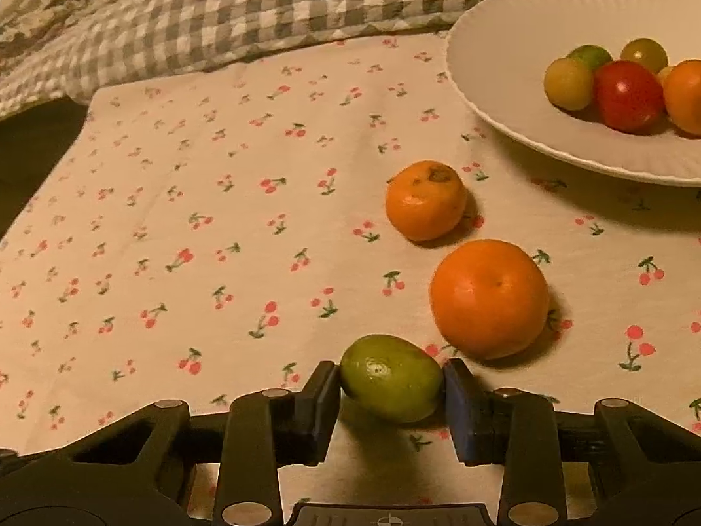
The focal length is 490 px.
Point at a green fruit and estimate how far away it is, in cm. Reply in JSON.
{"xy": [385, 373], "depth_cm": 13.0}
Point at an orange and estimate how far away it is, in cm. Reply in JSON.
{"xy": [490, 299], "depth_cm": 15.4}
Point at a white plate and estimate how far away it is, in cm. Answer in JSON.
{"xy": [501, 48], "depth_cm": 25.5}
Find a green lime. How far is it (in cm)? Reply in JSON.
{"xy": [588, 54], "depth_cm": 23.0}
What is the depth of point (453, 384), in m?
0.120
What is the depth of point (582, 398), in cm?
15.2
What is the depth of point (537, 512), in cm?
5.9
